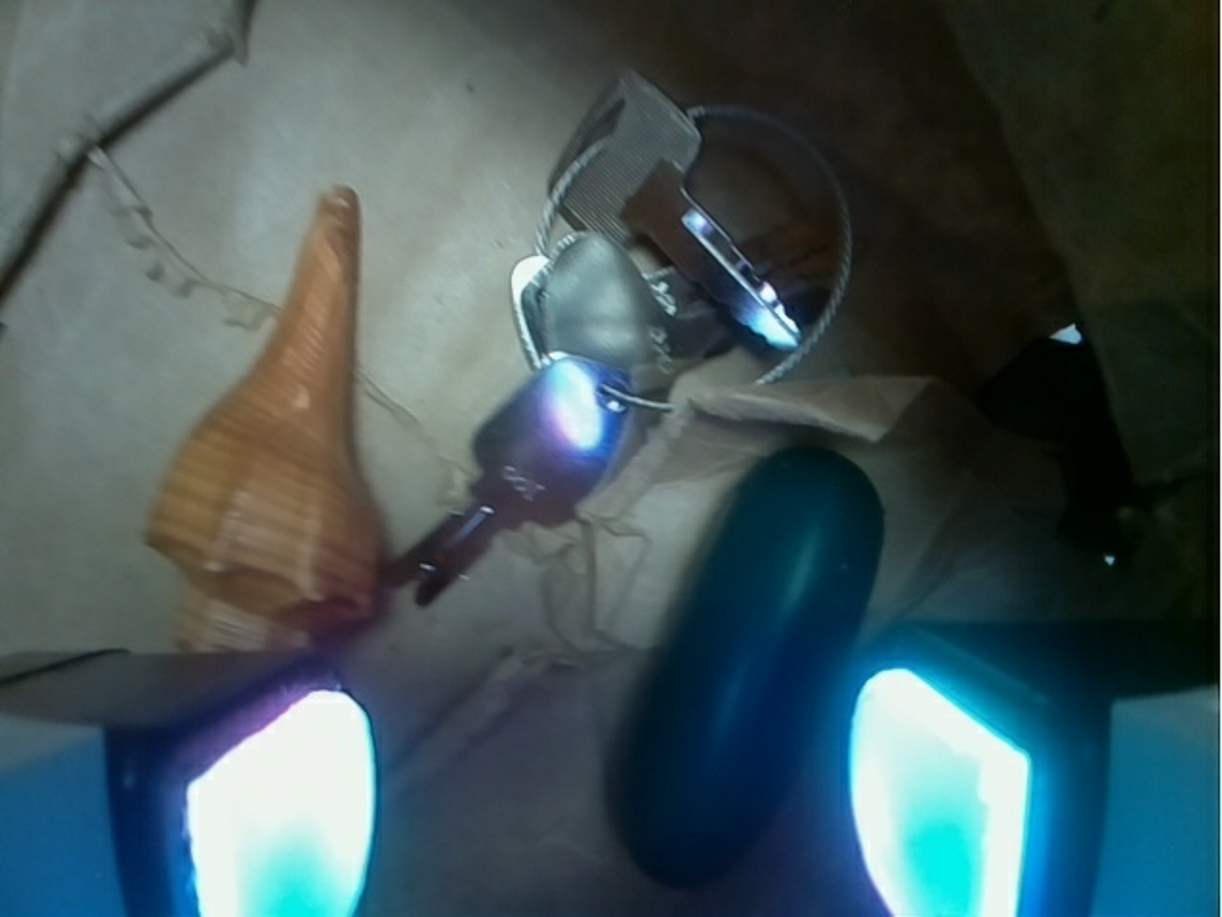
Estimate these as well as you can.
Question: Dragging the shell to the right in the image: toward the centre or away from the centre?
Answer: Toward the centre.

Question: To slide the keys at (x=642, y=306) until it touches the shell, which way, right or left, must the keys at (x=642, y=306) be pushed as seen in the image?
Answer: Left.

